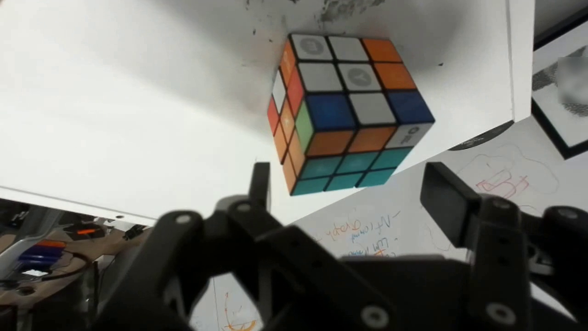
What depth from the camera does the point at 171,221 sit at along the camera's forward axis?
10.6 cm

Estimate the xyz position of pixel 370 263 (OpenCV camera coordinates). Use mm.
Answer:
(21, 27, 93)

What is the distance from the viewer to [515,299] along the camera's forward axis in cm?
7.0

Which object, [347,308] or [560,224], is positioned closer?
[347,308]

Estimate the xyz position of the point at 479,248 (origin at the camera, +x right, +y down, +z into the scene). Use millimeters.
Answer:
(49, 22, 90)

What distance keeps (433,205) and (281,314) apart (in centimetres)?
10.4

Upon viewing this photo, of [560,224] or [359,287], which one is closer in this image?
[359,287]

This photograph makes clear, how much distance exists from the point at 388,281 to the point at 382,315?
0.020 meters

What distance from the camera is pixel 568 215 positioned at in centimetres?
11.1

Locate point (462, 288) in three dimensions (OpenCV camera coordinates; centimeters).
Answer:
(3.9, 2.9, 7.9)

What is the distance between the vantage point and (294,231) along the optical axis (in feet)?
0.315

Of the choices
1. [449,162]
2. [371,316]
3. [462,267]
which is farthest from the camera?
[449,162]

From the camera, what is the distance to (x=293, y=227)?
0.322 ft

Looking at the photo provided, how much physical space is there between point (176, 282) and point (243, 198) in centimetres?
4.1

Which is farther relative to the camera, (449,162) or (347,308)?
(449,162)

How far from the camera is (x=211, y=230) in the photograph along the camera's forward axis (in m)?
0.112

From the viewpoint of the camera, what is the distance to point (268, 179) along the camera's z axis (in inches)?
5.61

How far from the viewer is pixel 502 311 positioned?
0.221 ft

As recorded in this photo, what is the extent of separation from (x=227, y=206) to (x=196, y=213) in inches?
0.44

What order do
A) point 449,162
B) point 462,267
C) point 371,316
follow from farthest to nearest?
point 449,162
point 462,267
point 371,316

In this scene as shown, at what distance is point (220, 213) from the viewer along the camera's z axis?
120mm
